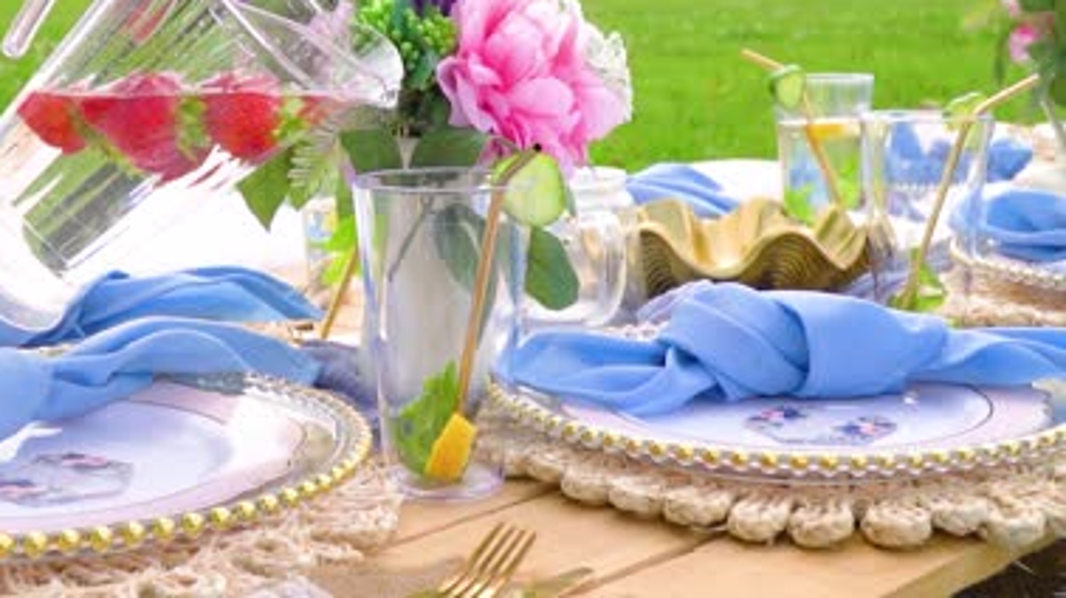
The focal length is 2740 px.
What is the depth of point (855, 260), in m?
1.722
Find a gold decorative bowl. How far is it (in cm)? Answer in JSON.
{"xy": [748, 246], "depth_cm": 176.1}
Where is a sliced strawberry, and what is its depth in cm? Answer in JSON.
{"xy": [142, 122], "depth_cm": 129.3}
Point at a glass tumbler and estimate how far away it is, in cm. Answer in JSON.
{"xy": [435, 314], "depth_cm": 140.8}
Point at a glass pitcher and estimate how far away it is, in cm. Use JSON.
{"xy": [142, 114], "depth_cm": 129.1}
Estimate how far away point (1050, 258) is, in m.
1.850
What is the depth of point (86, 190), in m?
1.320
